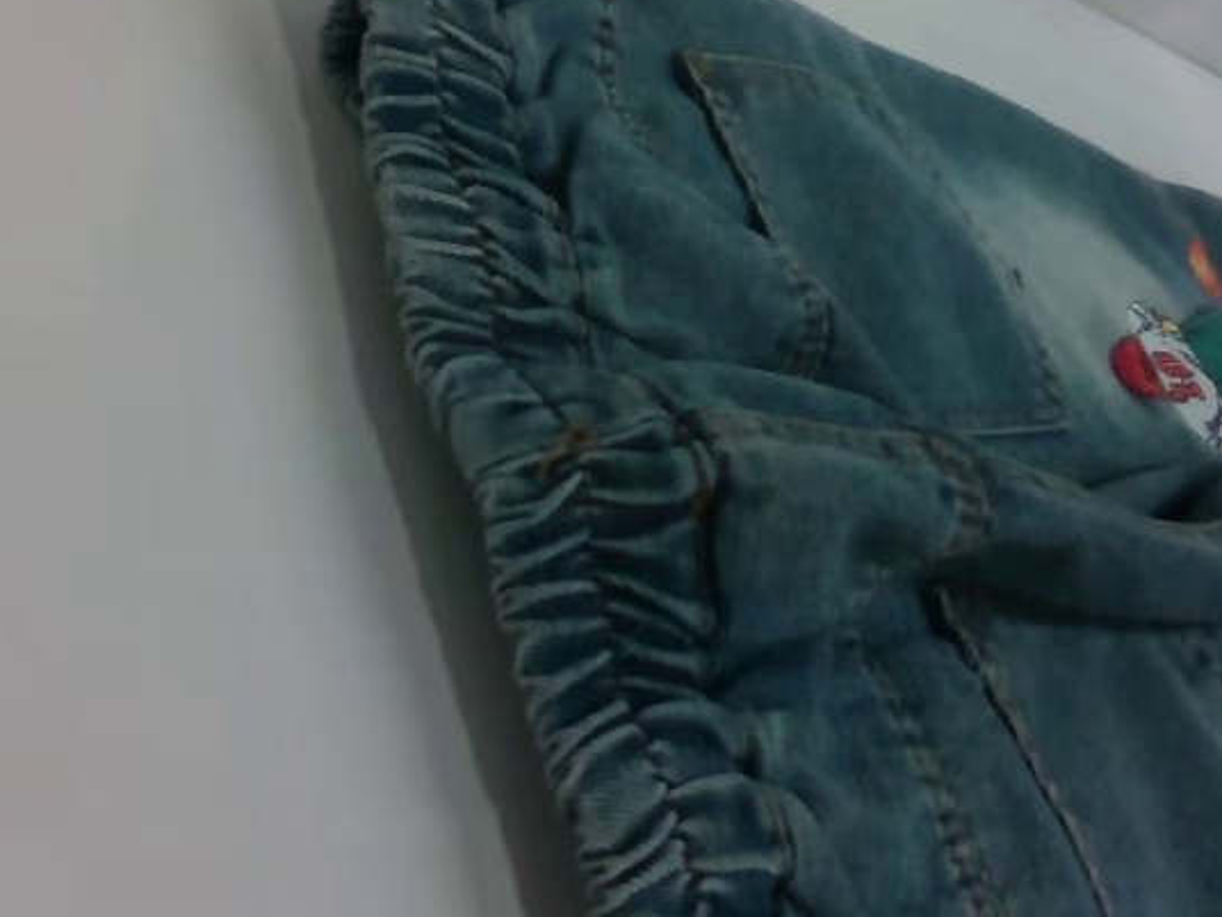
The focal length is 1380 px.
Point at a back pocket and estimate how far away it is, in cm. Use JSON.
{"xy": [849, 192], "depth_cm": 40.3}
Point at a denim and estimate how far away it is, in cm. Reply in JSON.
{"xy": [787, 325], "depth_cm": 33.7}
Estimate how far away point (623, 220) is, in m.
0.320
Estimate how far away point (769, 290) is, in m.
0.336
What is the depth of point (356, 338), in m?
0.282
